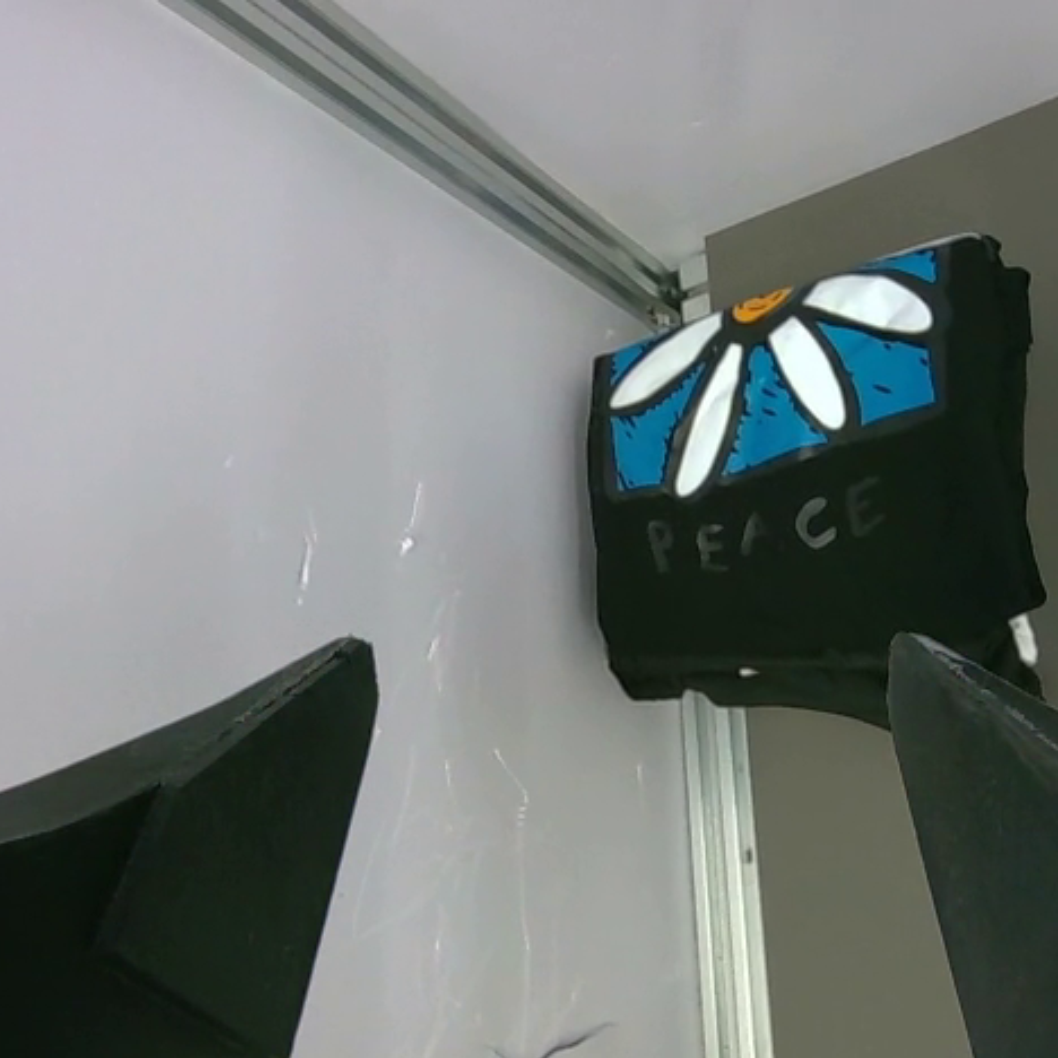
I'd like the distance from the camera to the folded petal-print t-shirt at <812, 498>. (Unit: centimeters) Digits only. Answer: 44.2
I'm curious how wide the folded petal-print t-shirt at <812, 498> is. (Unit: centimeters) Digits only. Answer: 22.9
